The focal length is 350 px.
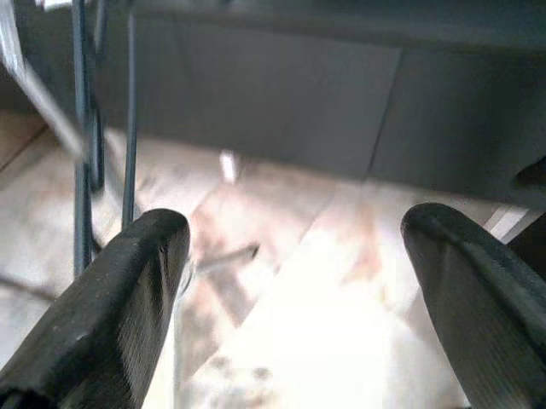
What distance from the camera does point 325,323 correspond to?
83.7cm

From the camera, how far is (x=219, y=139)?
32.03 inches

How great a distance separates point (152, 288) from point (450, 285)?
0.065m

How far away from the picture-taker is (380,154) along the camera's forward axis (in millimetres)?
704

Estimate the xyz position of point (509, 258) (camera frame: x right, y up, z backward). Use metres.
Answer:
(0.046, -0.011, -0.068)

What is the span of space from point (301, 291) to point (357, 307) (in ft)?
0.470

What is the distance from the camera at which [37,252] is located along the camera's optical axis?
3.176 ft

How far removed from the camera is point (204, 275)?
3.039ft

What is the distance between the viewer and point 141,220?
87 millimetres

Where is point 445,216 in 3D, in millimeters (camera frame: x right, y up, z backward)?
(43, -3, -87)

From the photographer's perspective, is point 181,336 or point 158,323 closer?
point 158,323

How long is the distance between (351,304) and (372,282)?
0.083m

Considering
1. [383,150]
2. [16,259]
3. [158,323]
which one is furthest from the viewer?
[16,259]

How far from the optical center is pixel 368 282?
889 millimetres

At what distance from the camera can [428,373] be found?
0.772 meters

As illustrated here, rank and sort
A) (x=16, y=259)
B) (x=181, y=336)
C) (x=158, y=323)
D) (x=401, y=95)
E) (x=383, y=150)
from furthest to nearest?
(x=16, y=259)
(x=181, y=336)
(x=383, y=150)
(x=401, y=95)
(x=158, y=323)

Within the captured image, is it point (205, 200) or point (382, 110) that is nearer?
point (382, 110)

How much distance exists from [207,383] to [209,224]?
422mm

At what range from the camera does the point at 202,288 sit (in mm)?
902

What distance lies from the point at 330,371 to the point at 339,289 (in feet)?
0.637

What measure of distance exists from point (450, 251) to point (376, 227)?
3.077ft

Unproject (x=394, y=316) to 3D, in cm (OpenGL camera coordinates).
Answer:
(28.7, -27.2, -83.8)
